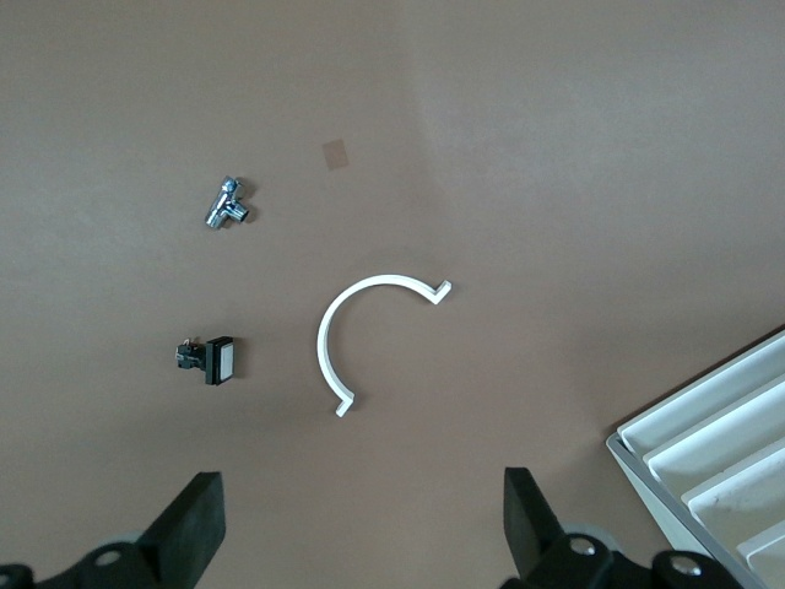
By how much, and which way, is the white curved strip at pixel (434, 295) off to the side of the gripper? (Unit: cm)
5 to the right
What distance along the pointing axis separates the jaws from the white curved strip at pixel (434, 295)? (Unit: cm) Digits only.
37
